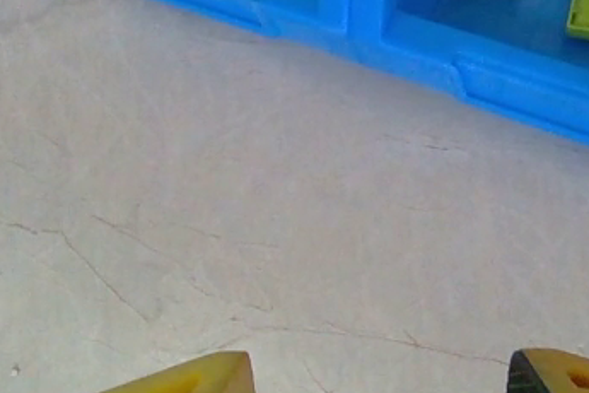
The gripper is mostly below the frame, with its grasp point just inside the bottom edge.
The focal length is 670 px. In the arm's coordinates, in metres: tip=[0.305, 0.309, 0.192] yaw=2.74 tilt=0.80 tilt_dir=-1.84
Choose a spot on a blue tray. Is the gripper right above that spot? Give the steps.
Blue tray: pixel (550, 91)
Going straight down, the gripper lands at: (446, 375)
Error right in the picture ≈ 0.043 m
Error up in the picture ≈ 0.091 m
Picture right, in the arm's axes = (cos(yaw), sin(yaw)) = (cos(2.74), sin(2.74)) = (-0.920, 0.391)
Picture up, in the arm's axes = (-sin(yaw), cos(yaw)) = (-0.391, -0.920)
Move = error right * picture right + error up * picture up = 0.043 * (-0.920, 0.391) + 0.091 * (-0.391, -0.920) = (-0.075, -0.067) m
Goal = tip + move = (0.305, 0.309) + (-0.075, -0.067) = (0.230, 0.242) m
Distance to move = sqrt((-0.075)^2 + (-0.067)^2) = 0.101 m
Lined up (within 0.02 m)? 0.101 >= 0.02, so no
